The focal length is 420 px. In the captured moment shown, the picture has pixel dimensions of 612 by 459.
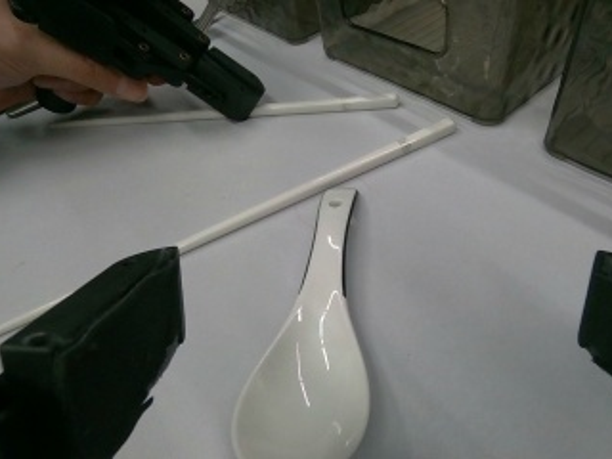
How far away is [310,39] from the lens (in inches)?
13.02

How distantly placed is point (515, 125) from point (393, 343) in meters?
0.143

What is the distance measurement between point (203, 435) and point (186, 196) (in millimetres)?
129

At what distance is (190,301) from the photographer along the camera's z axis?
0.186 metres

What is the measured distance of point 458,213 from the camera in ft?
0.613

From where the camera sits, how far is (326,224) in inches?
7.15

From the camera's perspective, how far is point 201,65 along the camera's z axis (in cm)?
24.9

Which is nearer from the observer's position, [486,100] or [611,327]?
[611,327]

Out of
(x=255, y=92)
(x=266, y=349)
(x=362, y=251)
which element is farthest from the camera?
(x=255, y=92)

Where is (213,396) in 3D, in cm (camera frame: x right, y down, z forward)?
(-3.4, 6.1, 15.5)

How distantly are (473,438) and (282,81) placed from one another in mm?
249

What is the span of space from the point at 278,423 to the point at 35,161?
25.3 centimetres

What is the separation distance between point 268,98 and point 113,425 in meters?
0.249

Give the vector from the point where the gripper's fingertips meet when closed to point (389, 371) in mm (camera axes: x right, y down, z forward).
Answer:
(12, 44, 35)

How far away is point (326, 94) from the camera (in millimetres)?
273

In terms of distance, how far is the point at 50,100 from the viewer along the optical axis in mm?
287

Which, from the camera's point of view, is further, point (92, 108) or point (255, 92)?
point (92, 108)

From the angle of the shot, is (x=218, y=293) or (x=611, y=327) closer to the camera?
(x=611, y=327)

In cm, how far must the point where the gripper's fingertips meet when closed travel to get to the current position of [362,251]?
7.3

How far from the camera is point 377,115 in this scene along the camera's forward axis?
0.811 feet

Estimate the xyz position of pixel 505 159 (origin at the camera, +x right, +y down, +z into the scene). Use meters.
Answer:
(0.101, -0.035, 0.202)

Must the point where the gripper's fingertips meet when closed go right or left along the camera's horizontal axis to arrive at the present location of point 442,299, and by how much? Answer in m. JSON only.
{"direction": "right", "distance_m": 0.036}

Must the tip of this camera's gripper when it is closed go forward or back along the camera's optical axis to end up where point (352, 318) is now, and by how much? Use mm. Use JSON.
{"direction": "forward", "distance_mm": 52}

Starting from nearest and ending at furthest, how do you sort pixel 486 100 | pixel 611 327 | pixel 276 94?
pixel 611 327 < pixel 486 100 < pixel 276 94

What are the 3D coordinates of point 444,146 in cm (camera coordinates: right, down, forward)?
(7.5, -4.5, 21.8)

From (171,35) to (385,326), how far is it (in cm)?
20.5

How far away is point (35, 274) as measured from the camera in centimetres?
21.8
